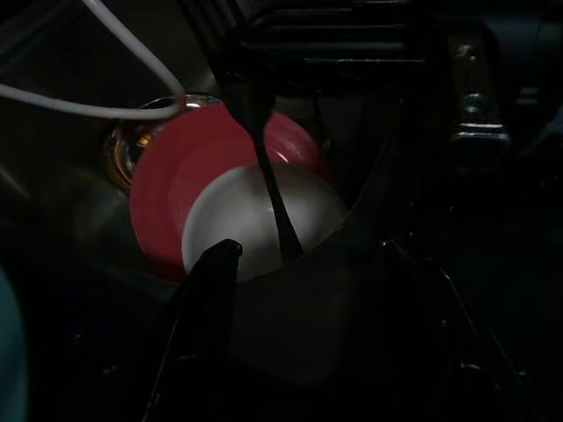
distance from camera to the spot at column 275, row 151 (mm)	380
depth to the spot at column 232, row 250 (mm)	103
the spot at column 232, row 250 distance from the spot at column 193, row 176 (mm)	286
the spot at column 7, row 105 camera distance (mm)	319
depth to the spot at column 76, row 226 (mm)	383
